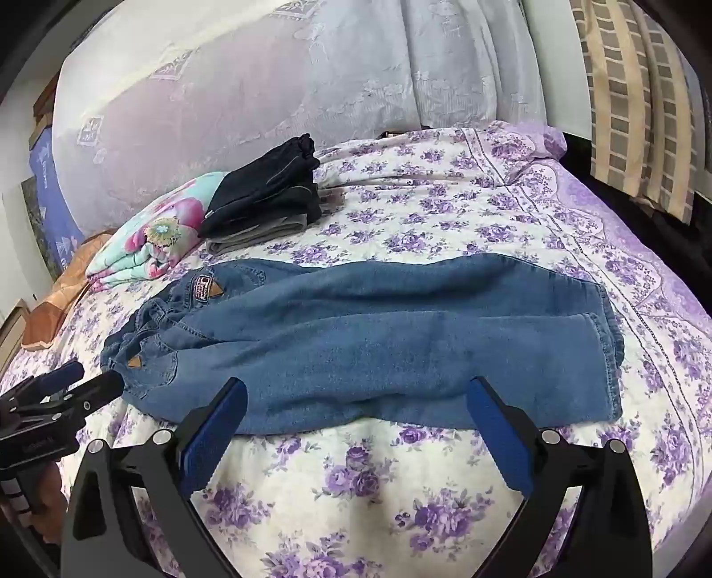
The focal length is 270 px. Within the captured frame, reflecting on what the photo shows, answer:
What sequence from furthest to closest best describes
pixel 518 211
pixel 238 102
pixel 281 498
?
pixel 238 102 → pixel 518 211 → pixel 281 498

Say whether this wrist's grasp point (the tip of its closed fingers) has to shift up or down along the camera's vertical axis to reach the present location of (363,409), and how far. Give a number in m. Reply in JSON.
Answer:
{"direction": "down", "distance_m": 0.051}

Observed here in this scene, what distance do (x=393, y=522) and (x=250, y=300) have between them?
27.3 centimetres

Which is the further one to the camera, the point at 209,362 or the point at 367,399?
the point at 209,362

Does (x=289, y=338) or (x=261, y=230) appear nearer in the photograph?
(x=289, y=338)

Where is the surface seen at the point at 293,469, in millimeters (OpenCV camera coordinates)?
(-50, 132, 183)

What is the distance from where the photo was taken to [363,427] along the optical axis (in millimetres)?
211

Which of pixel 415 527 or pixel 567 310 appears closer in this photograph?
pixel 415 527

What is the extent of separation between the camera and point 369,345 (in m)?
0.221

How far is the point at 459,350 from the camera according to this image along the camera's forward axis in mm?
217

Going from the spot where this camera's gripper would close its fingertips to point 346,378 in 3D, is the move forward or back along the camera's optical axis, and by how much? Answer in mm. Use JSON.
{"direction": "forward", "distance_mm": 78}

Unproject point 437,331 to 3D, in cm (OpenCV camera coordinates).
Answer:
(7.0, 2.5, 22.9)

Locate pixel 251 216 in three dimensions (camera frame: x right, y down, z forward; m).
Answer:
(-0.206, -0.167, 0.487)

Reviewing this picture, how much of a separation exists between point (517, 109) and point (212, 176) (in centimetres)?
97.7

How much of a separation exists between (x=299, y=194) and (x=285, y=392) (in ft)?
1.285

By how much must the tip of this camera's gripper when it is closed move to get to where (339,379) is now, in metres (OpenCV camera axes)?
(-0.014, 0.023, 0.077)

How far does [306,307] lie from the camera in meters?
0.301

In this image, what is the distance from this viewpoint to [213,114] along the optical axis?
614mm

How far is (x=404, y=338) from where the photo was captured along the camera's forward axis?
225 mm

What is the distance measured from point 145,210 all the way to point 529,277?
100.1 centimetres

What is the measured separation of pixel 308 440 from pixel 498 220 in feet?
1.557

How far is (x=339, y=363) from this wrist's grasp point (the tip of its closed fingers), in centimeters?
8.7

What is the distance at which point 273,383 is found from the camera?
20.9cm

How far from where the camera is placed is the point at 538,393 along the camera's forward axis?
0.175m

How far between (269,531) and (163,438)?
0.480 feet

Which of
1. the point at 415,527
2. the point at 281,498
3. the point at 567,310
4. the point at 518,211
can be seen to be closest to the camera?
the point at 415,527

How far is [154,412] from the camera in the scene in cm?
21.5
